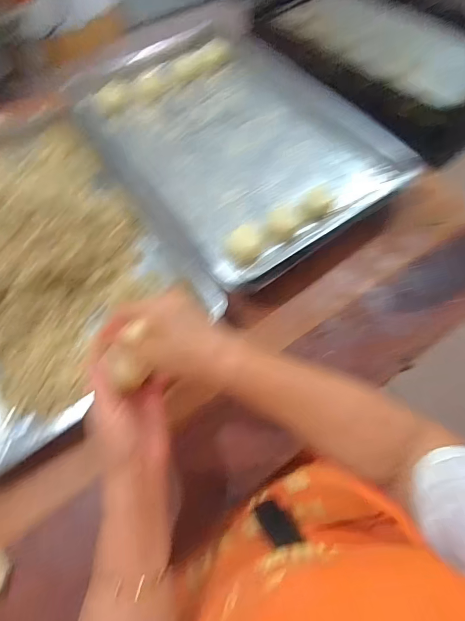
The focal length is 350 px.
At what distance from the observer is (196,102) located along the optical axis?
0.730 meters

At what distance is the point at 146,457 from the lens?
0.323 m

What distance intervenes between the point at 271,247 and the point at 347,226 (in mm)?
118

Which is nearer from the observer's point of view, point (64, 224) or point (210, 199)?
point (64, 224)

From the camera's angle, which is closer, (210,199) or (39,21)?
(210,199)

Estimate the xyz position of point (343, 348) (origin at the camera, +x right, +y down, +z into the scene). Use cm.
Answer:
(17.0, 5.8, 53.9)

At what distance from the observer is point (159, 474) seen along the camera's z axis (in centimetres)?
32.8

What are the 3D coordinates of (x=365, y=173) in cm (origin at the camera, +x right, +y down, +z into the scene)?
(23.0, -23.7, 60.3)

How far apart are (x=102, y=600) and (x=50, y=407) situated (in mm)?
254

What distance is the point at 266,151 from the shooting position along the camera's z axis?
0.645 m

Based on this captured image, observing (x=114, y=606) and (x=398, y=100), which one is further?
(x=398, y=100)

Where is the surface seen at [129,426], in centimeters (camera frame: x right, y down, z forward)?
(-9.4, 10.5, 31.9)

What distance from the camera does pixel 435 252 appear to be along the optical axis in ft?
2.056

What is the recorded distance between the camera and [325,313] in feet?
1.809

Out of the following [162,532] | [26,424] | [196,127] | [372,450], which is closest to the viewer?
[162,532]

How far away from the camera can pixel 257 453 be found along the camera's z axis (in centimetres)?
48.1

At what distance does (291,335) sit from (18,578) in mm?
448

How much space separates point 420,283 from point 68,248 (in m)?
0.602

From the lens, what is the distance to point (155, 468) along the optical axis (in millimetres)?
326

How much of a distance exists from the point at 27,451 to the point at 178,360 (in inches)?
9.70

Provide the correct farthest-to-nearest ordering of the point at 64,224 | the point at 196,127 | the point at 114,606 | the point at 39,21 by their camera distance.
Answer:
the point at 39,21 > the point at 196,127 > the point at 64,224 > the point at 114,606

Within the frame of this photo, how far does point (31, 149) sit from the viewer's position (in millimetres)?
701

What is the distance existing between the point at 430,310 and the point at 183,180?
454 millimetres
